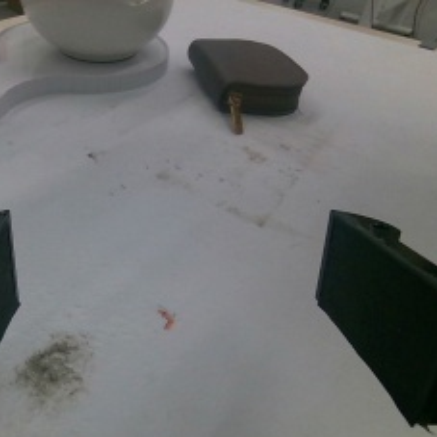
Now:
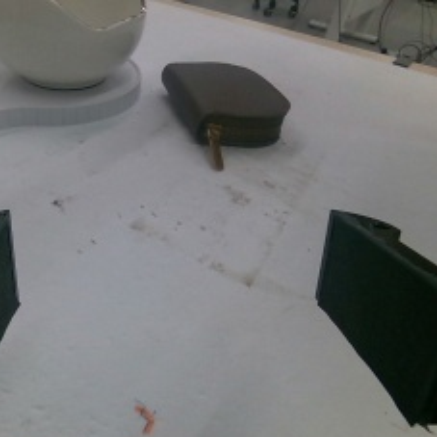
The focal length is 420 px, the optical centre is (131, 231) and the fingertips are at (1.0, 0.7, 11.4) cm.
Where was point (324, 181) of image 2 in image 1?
[337, 146]
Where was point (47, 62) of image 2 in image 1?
[84, 35]
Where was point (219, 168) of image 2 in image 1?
[239, 132]
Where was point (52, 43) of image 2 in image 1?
[90, 17]
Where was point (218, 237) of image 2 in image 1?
[235, 187]
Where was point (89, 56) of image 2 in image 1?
[121, 30]
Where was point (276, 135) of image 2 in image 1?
[293, 106]
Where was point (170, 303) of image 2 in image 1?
[190, 236]
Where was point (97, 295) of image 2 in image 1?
[126, 228]
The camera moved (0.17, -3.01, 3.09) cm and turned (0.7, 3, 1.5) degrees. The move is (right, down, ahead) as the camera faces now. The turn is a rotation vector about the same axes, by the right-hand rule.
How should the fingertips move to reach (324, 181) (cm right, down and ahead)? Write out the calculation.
Match in image 1: (337, 146)
Lens distortion: small
With the camera's turn undone = (337, 146) rotated by (-0.7, -3, -1.5) degrees = (308, 148)
Shift in y = 148 − 181 = -33 px
Pixels from centre = 148 − 231 = -83 px
Depth = (focal length × move down − pixels from centre × move ahead) ÷ shift = (420 × (-3.01) − (-83) × 3.09) ÷ (-33) = (-1264.2 − (-256.47)) ÷ (-33) = -1007.73 ÷ (-33) = 30.5 cm
Right of the camera = (x − centre x) × depth ÷ focal length = (324 − 131) × 30.5 ÷ 420 = 14.0 cm
Down from the camera = (y − centre y) × depth ÷ focal length = (181 − 231) × 30.5 ÷ 420 = -3.6 cm
From the fingertips = (right, down, depth) − fingertips = (14.0, -3.6, 30.5) − (1.0, 0.7, 11.4) = (13.0, -4.3, 19.1) cm
Would closing now pinch that exact spot? no
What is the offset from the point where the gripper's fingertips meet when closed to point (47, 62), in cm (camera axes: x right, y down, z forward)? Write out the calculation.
Match in image 1: (84, 35)
Lens distortion: small
With the camera's turn undone = (84, 35) rotated by (-0.7, -3, -1.5) degrees = (57, 41)
Shift in y = 41 − 62 = -21 px
Pixels from centre = 41 − 231 = -190 px
Depth = (focal length × move down − pixels from centre × move ahead) ÷ shift = (420 × (-3.01) − (-190) × 3.09) ÷ (-21) = (-1264.2 − (-587.1)) ÷ (-21) = -677.1 ÷ (-21) = 32.2 cm
Right of the camera = (x − centre x) × depth ÷ focal length = (47 − 131) × 32.2 ÷ 420 = -6.4 cm
Down from the camera = (y − centre y) × depth ÷ focal length = (62 − 231) × 32.2 ÷ 420 = -13.0 cm
From the fingertips = (right, down, depth) − fingertips = (-6.4, -13.0, 32.2) − (1.0, 0.7, 11.4) = (-7.4, -13.7, 20.8) cm
Would closing now pinch that exact spot? no
